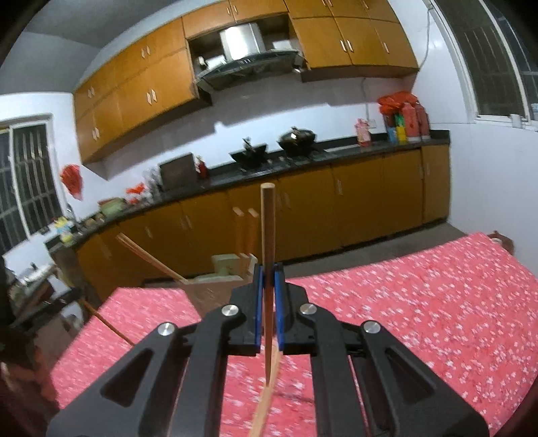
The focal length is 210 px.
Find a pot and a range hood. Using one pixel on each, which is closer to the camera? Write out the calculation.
Pot: at (298, 142), depth ≈ 148.8 cm
Range hood: at (249, 61), depth ≈ 121.1 cm
Depths: 121.1 < 148.8
Closer to the camera: range hood
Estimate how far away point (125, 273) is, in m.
1.532
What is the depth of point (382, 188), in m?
1.365
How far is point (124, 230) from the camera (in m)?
1.585
